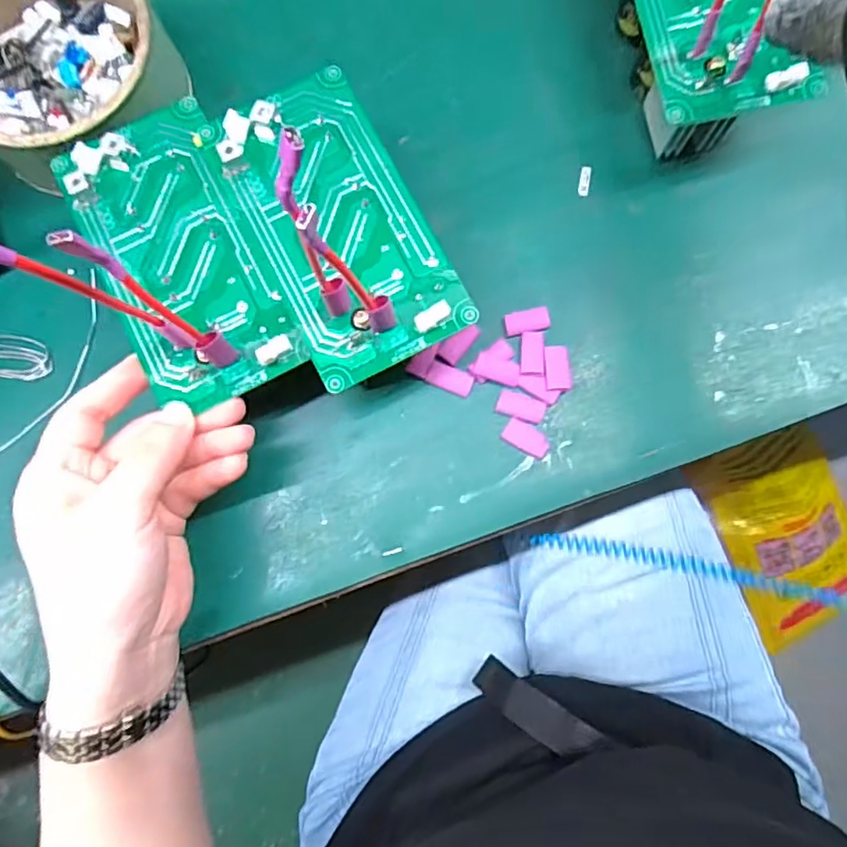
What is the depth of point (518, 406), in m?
0.31
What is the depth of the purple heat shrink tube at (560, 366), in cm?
31.8
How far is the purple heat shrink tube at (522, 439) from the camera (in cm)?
31.1
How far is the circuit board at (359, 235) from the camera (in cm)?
27.8
